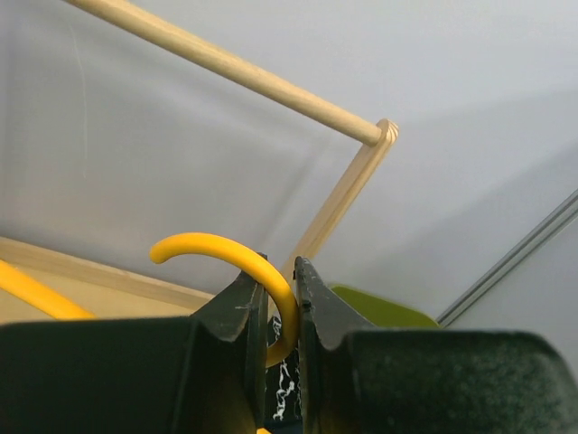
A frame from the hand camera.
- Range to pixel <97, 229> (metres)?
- Roughly 0.709 meters.
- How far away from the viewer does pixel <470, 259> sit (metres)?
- I'd say 0.890 meters.
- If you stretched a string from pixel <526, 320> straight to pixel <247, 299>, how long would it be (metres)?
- 0.938 meters or so.
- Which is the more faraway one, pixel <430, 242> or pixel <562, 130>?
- Pixel <430, 242>, by depth.
